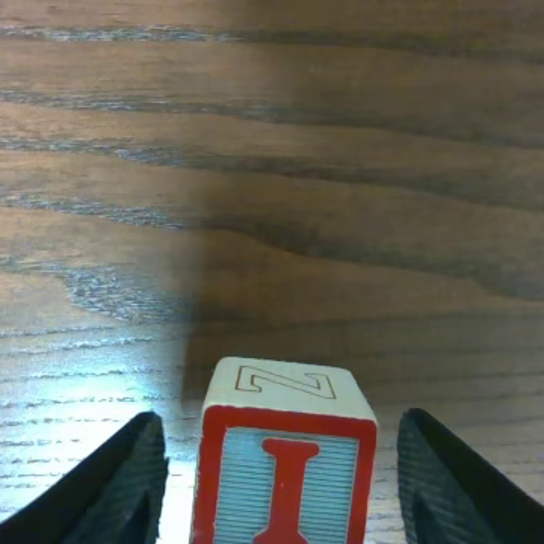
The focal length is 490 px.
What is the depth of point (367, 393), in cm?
11.2
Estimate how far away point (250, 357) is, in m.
0.111
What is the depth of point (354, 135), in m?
0.108
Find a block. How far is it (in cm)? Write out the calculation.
Pixel: (284, 473)
Edge pixels: (200, 449), (372, 464)
Size in pixels = √((372 − 200)² + (464 − 449)²) = 173 px
Real size ≈ 2.8 cm
Depth = focal length × real size ÷ size in pixels = 490 × 2.8 ÷ 173 = 7.9 cm
